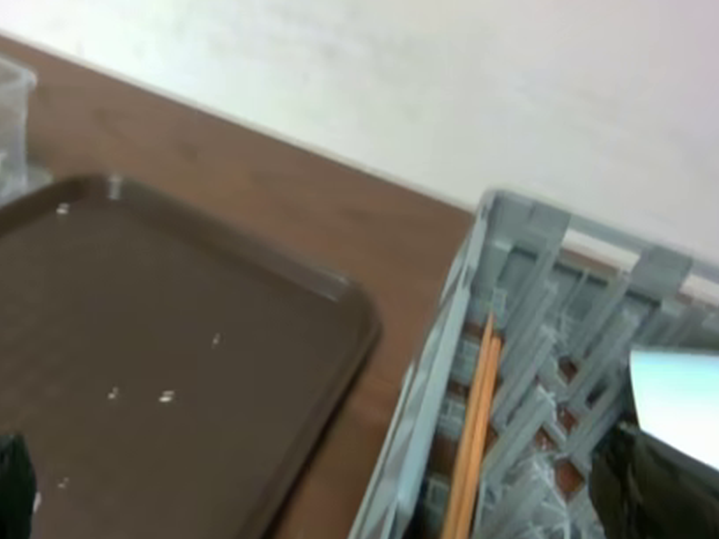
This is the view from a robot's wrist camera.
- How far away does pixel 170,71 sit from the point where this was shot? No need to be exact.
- 68 centimetres or so.
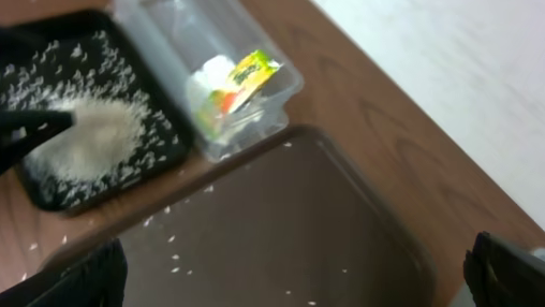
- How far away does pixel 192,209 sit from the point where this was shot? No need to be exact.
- 44 centimetres or so.
